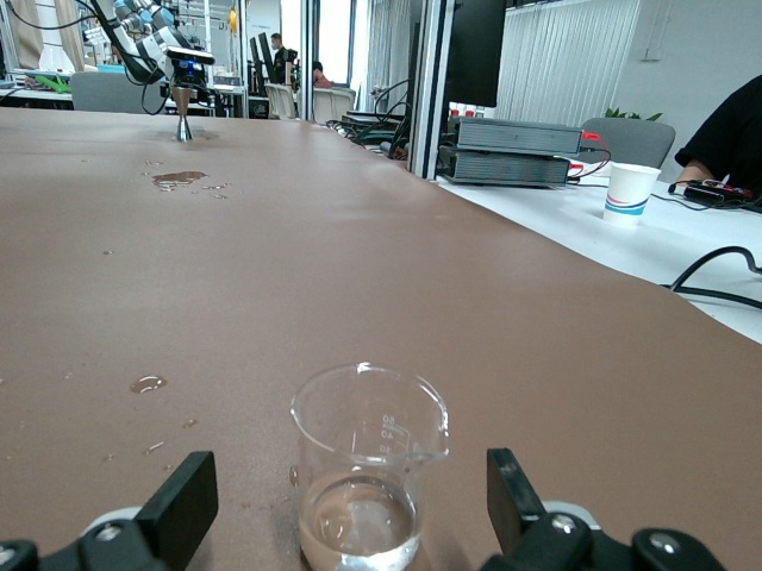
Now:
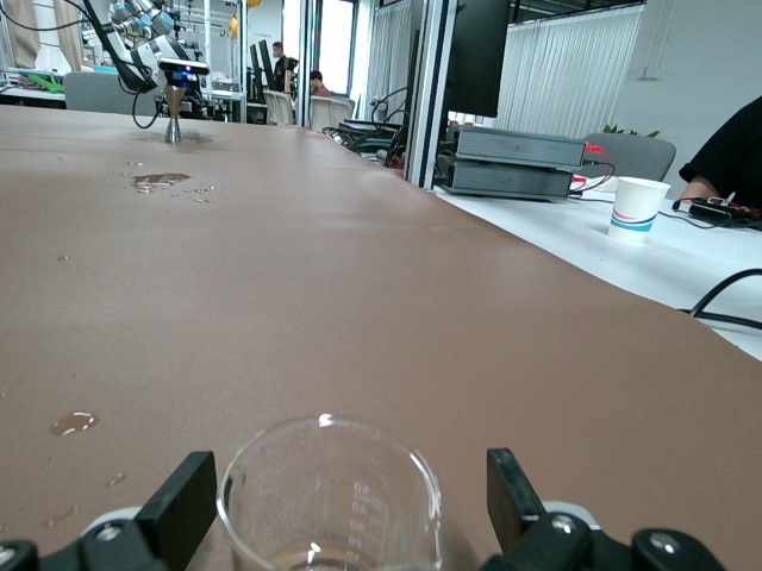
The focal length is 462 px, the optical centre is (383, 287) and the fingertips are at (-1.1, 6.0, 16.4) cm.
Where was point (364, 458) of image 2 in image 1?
[390, 395]
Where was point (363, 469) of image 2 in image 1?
[390, 403]
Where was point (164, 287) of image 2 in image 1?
[200, 275]
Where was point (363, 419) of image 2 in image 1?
[387, 366]
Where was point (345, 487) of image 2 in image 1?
[375, 420]
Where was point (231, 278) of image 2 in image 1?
[256, 267]
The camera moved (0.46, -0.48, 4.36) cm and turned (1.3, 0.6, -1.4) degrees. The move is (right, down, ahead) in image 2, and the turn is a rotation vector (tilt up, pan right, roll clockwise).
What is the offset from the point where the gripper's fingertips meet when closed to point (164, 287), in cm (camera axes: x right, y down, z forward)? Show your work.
Match in image 1: (200, 275)
Lens distortion: small
Corrected for the turn = (200, 275) rotated by (-1.3, -0.6, 1.4) degrees = (195, 281)
Parallax in x = 195 - 164 = 31 px
Pixels from centre = 195 - 383 = -188 px
Depth = (focal length · move right - pixels from centre · move ahead) / parallax = (462 · 0.46 - (-188) · 4.36) / 31 = (212.52 - (-819.68)) / 31 = 1032.2 / 31 = 33.3 cm
Right of the camera = (x - centre x) · depth / focal length = (164 - 383) · 33.3 / 462 = -15.8 cm
Down from the camera = (y - centre y) · depth / focal length = (287 - 287) · 33.3 / 462 = 0.0 cm
From the fingertips = (right, down, depth) - fingertips = (-15.8, 0.0, 33.3) - (-1.1, 6.0, 16.4) = (-14.7, -6.0, 16.9) cm
Would the fingertips close on that exact spot? no
